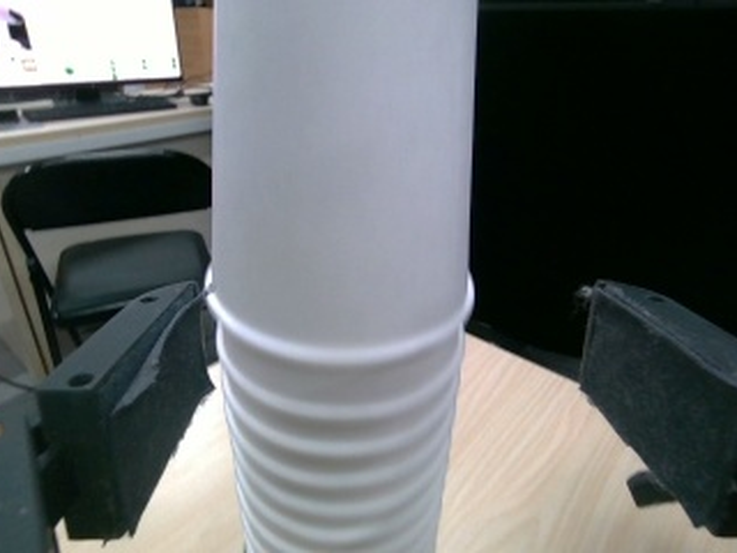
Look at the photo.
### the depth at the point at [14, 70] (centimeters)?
140.1 centimeters

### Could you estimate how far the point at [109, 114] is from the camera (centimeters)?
143.7 centimeters

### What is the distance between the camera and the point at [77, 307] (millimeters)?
1108 millimeters

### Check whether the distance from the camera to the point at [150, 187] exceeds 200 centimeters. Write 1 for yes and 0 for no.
0

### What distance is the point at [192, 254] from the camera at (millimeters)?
1330 millimeters

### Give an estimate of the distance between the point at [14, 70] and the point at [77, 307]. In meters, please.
0.820 meters

